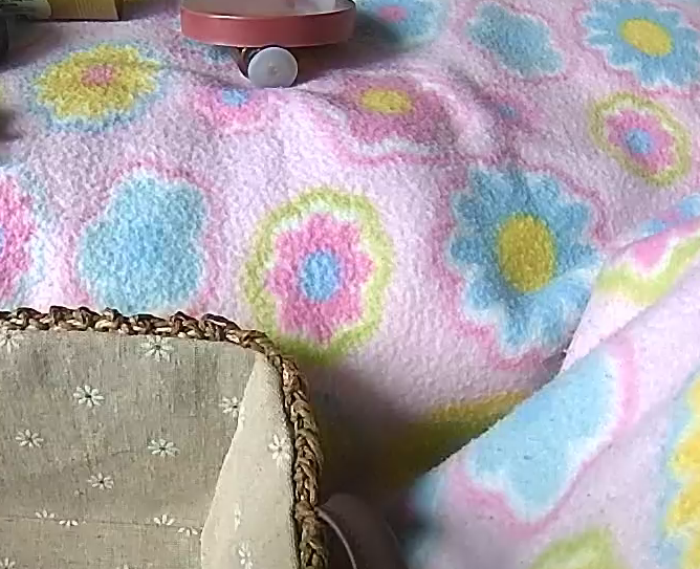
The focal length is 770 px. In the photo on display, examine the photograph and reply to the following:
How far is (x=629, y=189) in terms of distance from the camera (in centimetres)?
28.4

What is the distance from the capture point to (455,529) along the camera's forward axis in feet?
0.68

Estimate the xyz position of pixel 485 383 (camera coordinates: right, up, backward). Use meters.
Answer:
(0.043, -0.030, -0.245)

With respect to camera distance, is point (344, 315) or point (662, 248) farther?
point (344, 315)

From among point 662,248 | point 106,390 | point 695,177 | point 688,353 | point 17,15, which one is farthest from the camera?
point 17,15

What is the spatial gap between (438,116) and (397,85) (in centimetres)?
2.7

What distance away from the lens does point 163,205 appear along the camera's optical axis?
262 mm

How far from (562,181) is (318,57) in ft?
0.37

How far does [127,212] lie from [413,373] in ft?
0.36

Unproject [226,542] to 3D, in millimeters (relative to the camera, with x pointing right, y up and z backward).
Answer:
(-39, -83, -240)

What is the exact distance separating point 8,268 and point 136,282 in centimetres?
4.7

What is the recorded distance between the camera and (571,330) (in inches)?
9.60

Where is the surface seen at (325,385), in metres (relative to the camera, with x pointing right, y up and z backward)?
(-0.008, -0.032, -0.246)

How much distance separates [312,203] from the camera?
0.862 ft

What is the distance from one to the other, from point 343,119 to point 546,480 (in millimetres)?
148

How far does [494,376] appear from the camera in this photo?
24.5 centimetres

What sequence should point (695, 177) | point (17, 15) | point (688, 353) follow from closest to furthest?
point (688, 353) → point (695, 177) → point (17, 15)

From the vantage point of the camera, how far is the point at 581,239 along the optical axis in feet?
0.89

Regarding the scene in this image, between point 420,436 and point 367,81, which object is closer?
point 420,436

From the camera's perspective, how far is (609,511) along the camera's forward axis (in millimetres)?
154

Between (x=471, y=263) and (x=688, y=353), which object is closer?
(x=688, y=353)

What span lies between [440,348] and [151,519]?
0.404ft

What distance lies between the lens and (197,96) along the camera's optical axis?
0.947 feet
